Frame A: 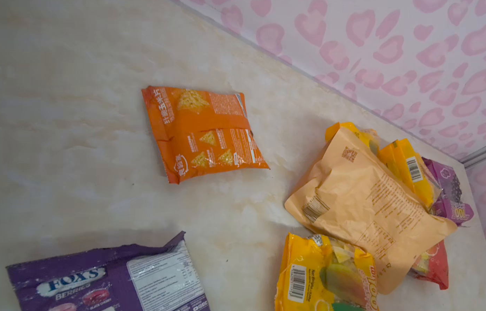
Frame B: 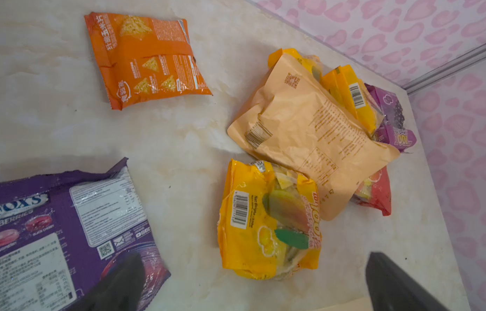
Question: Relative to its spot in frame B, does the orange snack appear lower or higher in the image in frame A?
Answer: lower

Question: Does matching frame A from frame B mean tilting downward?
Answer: no

